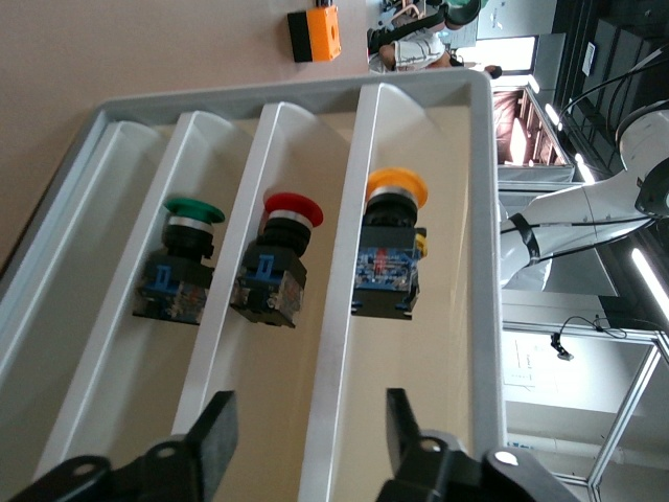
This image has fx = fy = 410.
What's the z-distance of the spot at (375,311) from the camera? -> 20.4cm.
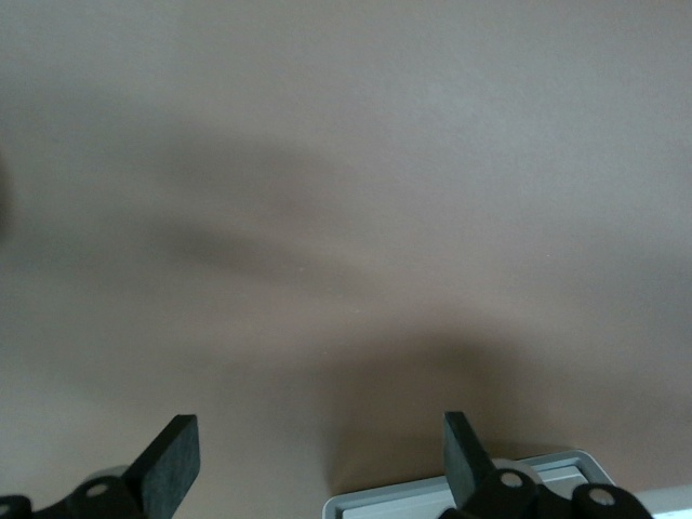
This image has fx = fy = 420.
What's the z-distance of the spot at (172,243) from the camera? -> 35.5cm.
